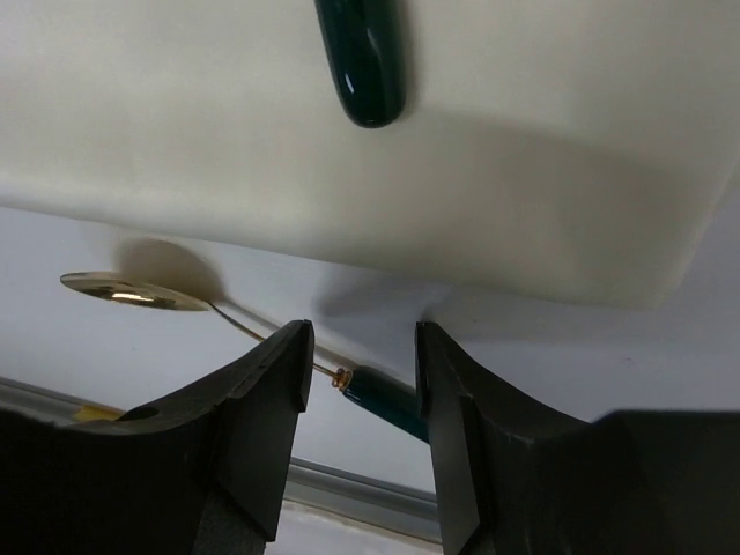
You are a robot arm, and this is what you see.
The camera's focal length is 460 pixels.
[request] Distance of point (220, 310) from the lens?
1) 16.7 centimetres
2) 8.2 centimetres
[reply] 1)
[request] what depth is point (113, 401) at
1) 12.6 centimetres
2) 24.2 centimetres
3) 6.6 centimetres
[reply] 2)
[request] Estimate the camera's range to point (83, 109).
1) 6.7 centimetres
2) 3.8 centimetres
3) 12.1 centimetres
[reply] 3)
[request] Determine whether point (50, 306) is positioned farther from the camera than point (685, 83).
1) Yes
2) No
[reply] 1)
